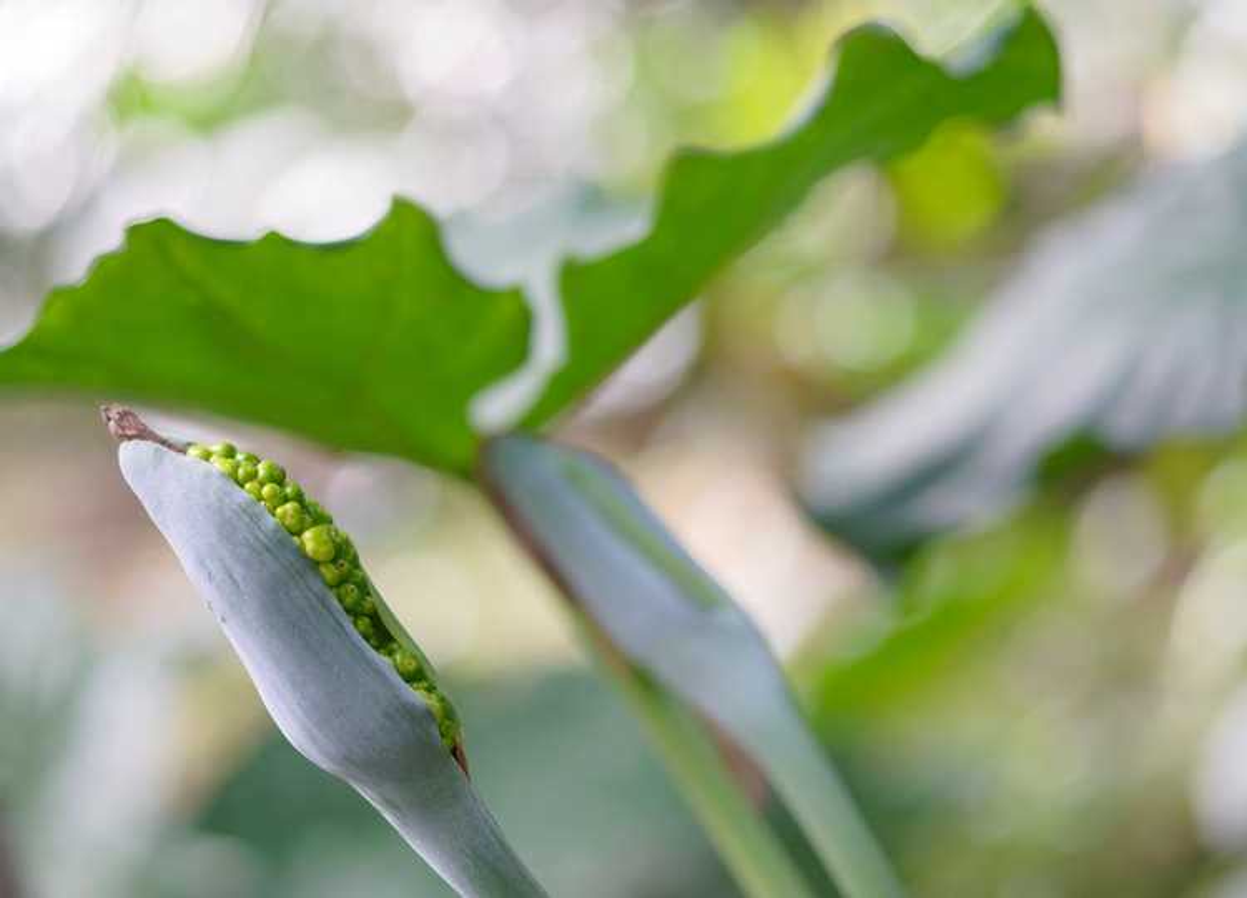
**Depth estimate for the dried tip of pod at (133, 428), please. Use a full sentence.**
The camera's distance to the dried tip of pod at (133, 428) comes out to 35.9 cm.

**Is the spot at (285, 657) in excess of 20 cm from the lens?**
yes

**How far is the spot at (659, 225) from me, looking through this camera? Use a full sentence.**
In this image, the depth of the spot at (659, 225) is roughly 47.7 cm.

